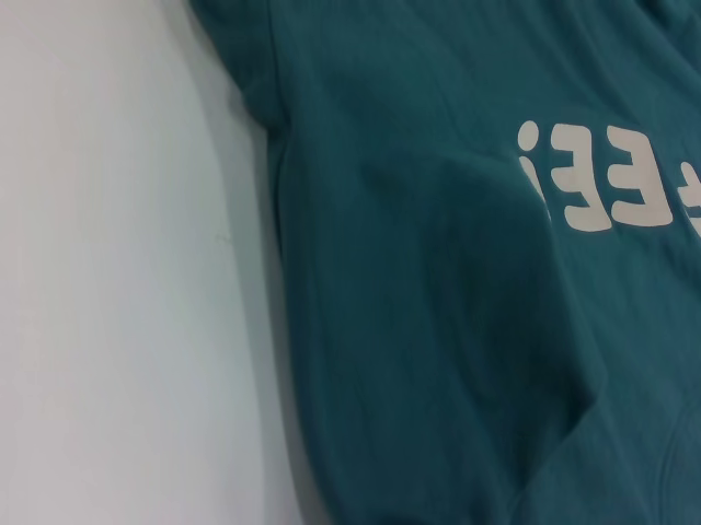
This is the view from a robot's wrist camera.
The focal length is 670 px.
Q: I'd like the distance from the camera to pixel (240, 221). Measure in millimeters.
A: ~211 mm
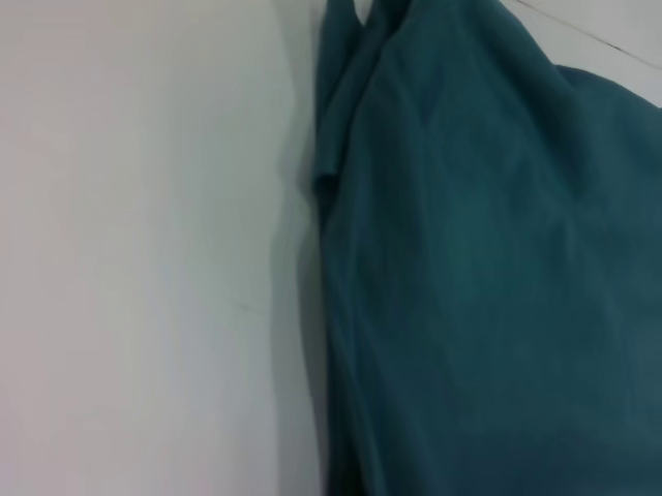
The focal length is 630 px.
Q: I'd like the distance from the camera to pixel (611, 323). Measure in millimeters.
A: ~315 mm
